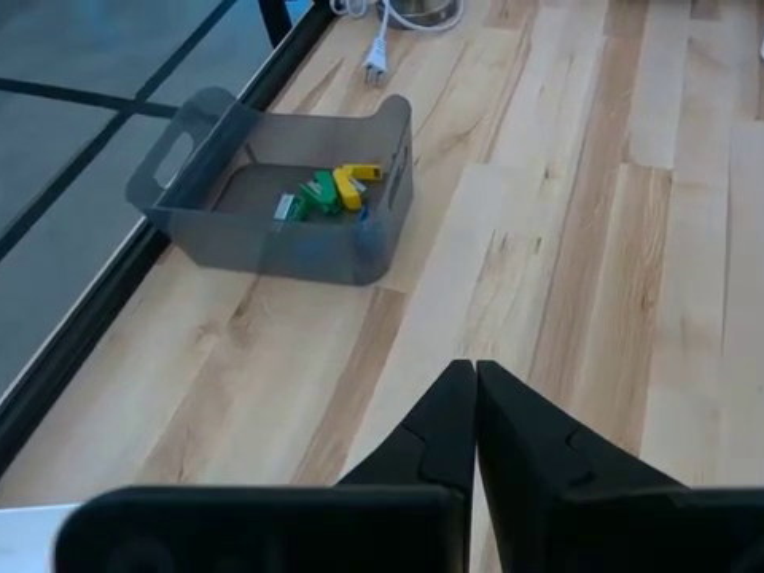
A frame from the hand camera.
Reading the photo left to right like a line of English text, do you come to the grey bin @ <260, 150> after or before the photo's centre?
before
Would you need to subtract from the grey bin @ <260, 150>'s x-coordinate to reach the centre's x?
no
